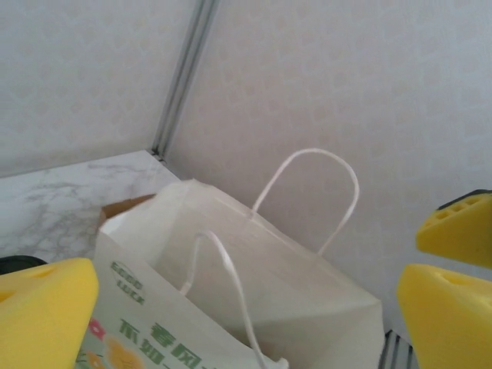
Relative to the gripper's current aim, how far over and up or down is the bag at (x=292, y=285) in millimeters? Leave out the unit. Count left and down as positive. [-44, 164]
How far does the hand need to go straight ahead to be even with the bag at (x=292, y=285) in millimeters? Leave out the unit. 143
